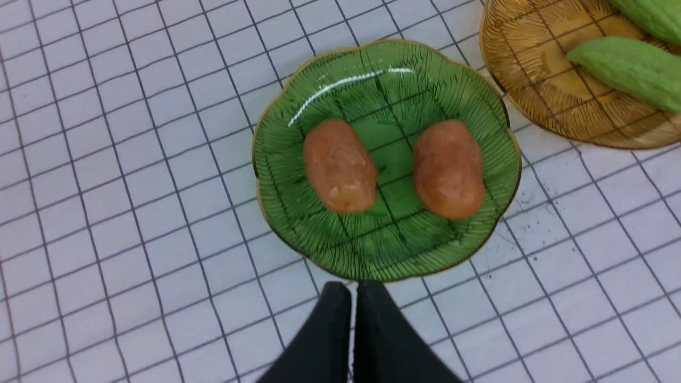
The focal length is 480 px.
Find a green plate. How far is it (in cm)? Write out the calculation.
Pixel: (276, 122)
Endpoints: (257, 190), (512, 133)
Apparent size = √((512 - 257)² + (190 - 133)²) = 261 px
True size ≈ 24.3 cm
Depth = focal length · true size / apparent size = 480 · 24.3 / 261 = 44.7 cm
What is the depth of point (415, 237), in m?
0.453
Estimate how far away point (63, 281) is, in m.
0.470
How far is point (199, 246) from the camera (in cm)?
46.9
